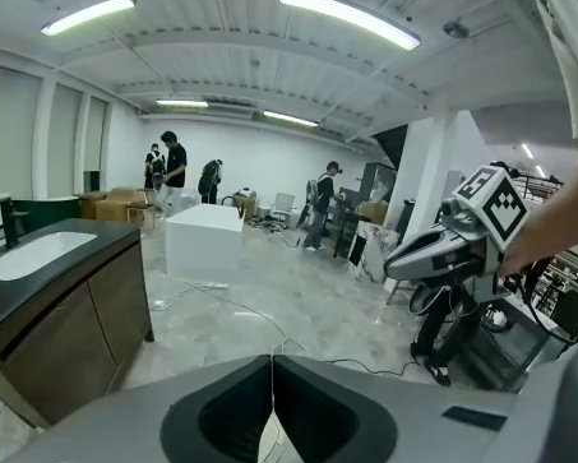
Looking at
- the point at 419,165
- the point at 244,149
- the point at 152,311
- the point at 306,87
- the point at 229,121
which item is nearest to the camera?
the point at 152,311

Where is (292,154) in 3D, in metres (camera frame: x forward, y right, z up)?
(5.167, 0.121, 2.088)

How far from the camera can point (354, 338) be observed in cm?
141.1

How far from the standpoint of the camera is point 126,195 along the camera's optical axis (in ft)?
8.973

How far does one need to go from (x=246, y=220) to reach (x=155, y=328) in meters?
3.868

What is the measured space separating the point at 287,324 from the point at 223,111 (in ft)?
15.901

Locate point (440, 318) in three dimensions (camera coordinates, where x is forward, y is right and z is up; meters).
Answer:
(1.256, 1.252, -0.653)

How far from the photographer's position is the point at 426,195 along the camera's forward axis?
2.199 m

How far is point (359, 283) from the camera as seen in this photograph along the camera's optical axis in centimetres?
254.7

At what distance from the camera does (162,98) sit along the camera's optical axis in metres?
3.349

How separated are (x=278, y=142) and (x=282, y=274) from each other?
4.010 m

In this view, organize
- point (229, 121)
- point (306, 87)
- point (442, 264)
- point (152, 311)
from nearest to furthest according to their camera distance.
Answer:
1. point (442, 264)
2. point (152, 311)
3. point (306, 87)
4. point (229, 121)

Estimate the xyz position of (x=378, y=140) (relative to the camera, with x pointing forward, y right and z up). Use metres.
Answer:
(4.248, 2.091, 2.156)

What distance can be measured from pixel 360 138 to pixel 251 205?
3406 mm

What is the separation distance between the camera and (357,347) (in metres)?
1.308

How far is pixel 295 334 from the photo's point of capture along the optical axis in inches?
52.17

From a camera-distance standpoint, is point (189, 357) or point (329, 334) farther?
point (329, 334)

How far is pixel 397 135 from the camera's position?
3.589 meters

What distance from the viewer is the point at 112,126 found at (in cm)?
310.3

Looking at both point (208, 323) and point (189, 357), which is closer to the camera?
point (189, 357)

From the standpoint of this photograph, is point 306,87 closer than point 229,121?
Yes

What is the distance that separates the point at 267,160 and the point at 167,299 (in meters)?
4.503

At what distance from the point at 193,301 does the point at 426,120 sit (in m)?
4.011
